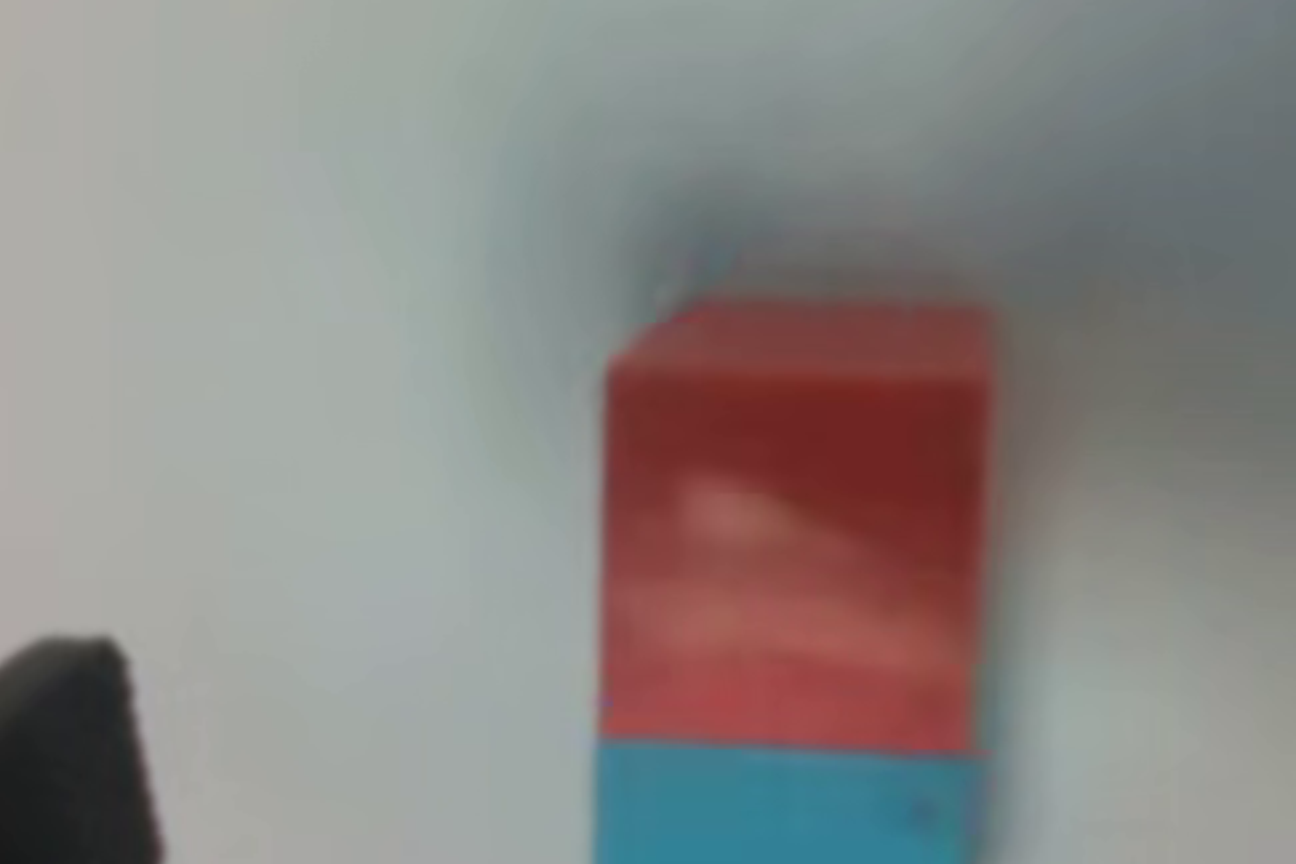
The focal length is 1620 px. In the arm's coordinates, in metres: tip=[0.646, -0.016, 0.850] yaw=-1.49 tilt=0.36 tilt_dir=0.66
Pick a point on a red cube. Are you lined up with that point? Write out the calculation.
Red cube: pixel (838, 428)
Going straight down, the gripper lands at: (882, 459)
Offset right in the image ≈ 0.000 m
Offset up in the image ≈ 0.012 m
Image right, in the arm's axes = (cos(yaw), sin(yaw)) = (cos(-1.49), sin(-1.49)) = (0.081, -0.997)
Image up, in the arm's axes = (-sin(yaw), cos(yaw)) = (0.997, 0.081)
Move = offset right × image right + offset up × image up = 0.000 × (0.081, -0.997) + 0.012 × (0.997, 0.081) = (0.012, 0.001) m
Target = tip + move = (0.646, -0.016) + (0.012, 0.001) = (0.658, -0.015) m
Length of the move = √(0.012² + 0.001²) = 0.012 m
Lined up (within 0.02 m)? 0.012 < 0.02, so yes
